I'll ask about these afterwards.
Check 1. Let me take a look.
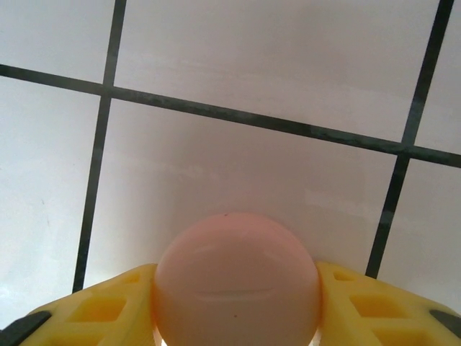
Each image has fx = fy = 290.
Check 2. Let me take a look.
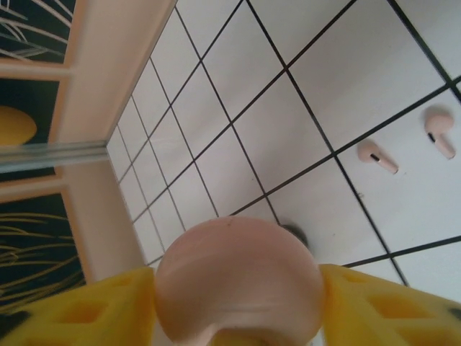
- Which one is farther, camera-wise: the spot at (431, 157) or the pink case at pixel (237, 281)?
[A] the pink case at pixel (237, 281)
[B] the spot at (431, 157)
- B
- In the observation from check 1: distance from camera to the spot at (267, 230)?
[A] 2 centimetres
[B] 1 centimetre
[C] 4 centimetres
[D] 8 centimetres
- D
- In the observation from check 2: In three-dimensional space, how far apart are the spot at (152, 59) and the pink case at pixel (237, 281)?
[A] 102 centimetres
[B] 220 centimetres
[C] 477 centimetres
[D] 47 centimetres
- D
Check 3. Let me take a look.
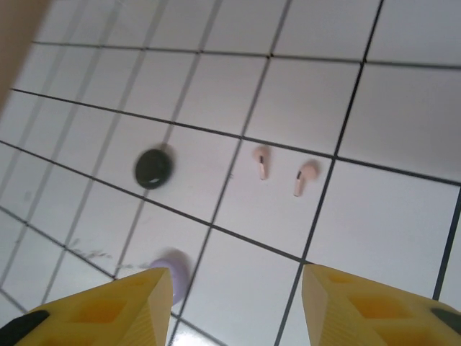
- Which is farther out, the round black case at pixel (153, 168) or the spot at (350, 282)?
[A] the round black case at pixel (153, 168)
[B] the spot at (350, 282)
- A
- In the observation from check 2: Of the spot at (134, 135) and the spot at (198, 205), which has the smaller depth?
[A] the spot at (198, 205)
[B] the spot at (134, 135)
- A
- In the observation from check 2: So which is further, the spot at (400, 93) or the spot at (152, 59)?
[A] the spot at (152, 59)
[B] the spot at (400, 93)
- A
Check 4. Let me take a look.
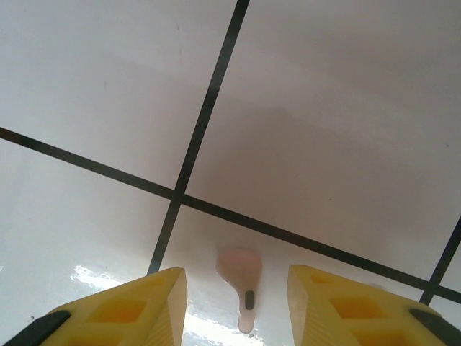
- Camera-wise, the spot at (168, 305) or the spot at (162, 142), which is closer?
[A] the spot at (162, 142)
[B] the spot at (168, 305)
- B
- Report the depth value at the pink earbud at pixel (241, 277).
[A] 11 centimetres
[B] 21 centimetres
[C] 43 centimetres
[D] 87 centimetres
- A
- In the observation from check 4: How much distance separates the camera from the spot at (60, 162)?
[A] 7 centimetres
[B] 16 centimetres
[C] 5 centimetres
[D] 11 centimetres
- D
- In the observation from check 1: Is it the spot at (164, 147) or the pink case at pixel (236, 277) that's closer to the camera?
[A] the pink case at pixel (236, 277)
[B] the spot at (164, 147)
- A
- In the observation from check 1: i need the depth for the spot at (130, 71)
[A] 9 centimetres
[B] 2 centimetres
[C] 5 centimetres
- A
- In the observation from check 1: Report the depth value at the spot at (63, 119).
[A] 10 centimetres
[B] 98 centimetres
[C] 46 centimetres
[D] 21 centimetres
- A
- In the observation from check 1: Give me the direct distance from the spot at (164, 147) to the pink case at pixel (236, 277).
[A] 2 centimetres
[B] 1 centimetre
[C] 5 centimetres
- C
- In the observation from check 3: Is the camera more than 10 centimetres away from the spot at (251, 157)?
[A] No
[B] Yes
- B
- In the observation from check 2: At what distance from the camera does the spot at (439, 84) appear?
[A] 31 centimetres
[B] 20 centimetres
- B
